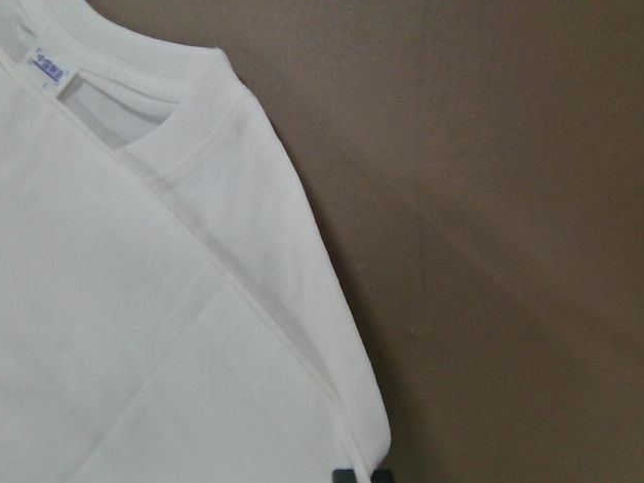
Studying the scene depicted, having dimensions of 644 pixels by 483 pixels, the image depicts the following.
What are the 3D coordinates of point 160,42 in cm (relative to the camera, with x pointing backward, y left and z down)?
(-22.3, 7.6, -9.4)

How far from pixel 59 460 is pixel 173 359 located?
0.267ft

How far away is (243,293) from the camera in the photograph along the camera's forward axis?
20.5 cm

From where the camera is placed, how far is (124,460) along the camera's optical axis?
22.0 cm

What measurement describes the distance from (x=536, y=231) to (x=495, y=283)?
2.6cm

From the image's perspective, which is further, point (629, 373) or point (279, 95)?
point (279, 95)

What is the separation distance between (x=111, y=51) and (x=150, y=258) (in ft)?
0.338

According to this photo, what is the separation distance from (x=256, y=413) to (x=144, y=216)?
0.104m

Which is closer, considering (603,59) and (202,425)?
(603,59)

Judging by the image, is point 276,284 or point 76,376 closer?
point 276,284

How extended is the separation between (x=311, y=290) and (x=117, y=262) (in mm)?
102

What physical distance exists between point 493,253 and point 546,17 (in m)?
0.097

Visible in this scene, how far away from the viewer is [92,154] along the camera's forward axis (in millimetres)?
232

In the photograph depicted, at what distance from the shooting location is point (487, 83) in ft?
0.632

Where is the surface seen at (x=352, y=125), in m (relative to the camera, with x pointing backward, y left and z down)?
(-0.205, -0.013, -0.050)

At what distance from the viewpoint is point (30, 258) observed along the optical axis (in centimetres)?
24.0

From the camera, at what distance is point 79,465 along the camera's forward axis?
227mm

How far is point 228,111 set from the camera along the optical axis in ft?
0.718

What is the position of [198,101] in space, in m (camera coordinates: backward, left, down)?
(-0.220, 0.057, -0.065)

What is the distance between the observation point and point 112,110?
0.230 m

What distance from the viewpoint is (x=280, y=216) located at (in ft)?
0.675

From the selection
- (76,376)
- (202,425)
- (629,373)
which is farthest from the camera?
(76,376)

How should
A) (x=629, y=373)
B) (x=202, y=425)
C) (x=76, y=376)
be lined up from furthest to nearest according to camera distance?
(x=76, y=376)
(x=202, y=425)
(x=629, y=373)
